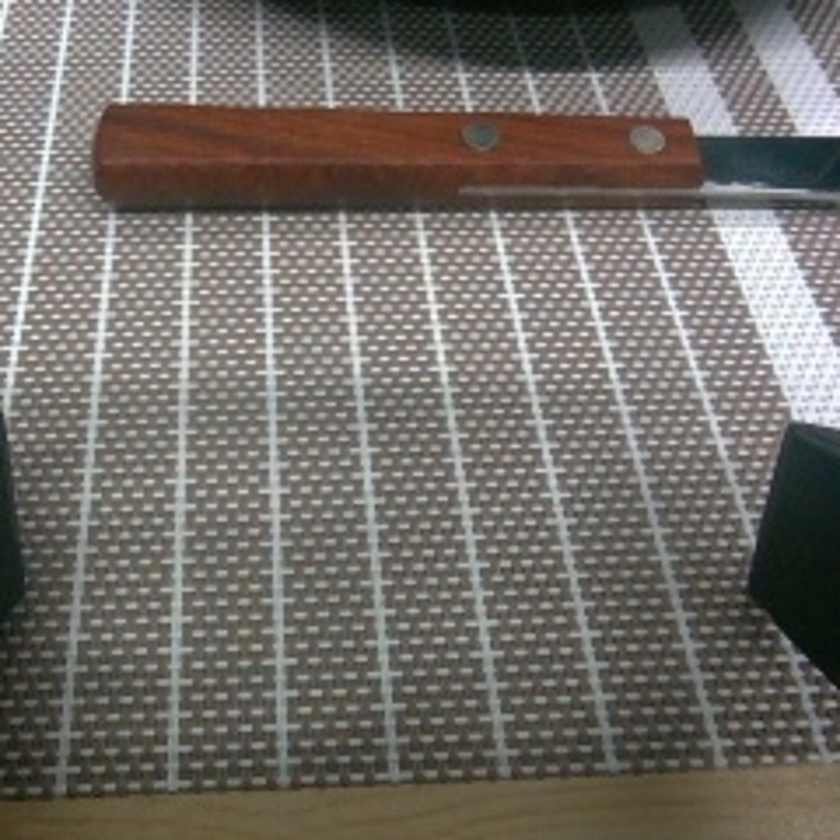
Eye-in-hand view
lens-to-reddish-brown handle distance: 4.7 in
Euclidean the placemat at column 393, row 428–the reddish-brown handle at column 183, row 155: 2.1 in
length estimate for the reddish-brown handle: 3.8 in
